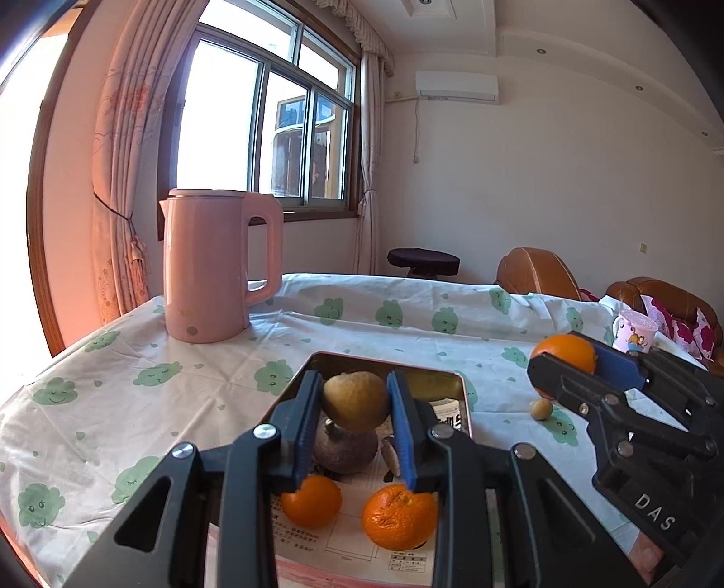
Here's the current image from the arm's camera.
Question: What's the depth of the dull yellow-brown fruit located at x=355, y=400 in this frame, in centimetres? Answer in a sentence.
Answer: The distance between the lens and the dull yellow-brown fruit located at x=355, y=400 is 10 cm.

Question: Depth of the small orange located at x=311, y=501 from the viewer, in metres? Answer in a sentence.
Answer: From where the picture was taken, the small orange located at x=311, y=501 is about 0.13 m away.

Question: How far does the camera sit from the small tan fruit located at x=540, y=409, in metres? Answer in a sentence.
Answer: The small tan fruit located at x=540, y=409 has a depth from the camera of 0.23 m.

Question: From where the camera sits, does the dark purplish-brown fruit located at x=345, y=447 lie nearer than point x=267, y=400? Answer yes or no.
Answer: yes

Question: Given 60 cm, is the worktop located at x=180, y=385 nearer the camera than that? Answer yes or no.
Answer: yes

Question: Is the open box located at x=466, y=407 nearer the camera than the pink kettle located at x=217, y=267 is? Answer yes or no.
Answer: yes

